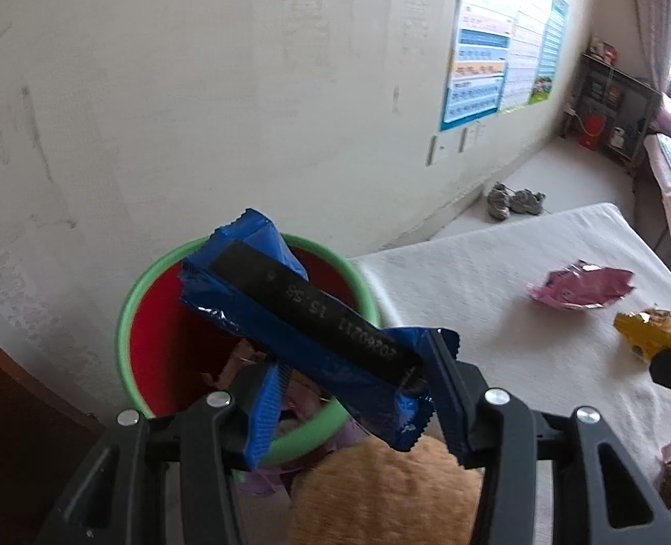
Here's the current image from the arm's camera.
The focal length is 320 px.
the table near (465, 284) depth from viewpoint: 332 mm
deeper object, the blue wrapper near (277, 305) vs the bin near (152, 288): the bin
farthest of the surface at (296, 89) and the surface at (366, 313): the surface at (296, 89)
